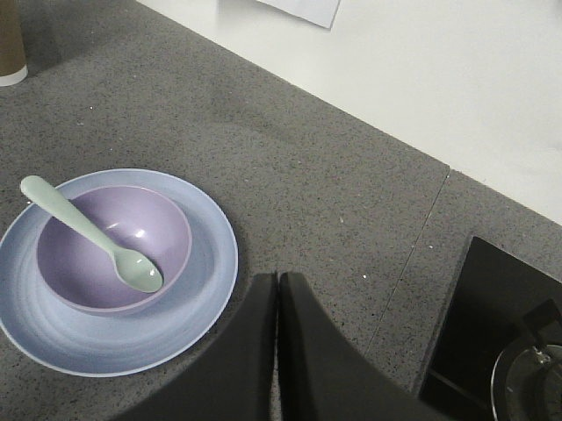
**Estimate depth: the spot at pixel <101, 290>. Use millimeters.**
approx. 413 millimeters

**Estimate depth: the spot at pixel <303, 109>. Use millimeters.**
approx. 657 millimeters

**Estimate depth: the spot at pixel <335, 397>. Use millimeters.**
approx. 63 millimeters

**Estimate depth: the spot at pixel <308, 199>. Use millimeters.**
approx. 545 millimeters

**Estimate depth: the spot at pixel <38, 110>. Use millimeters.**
approx. 552 millimeters

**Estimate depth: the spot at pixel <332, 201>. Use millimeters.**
approx. 550 millimeters

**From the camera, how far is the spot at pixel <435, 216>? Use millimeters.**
approx. 567 millimeters

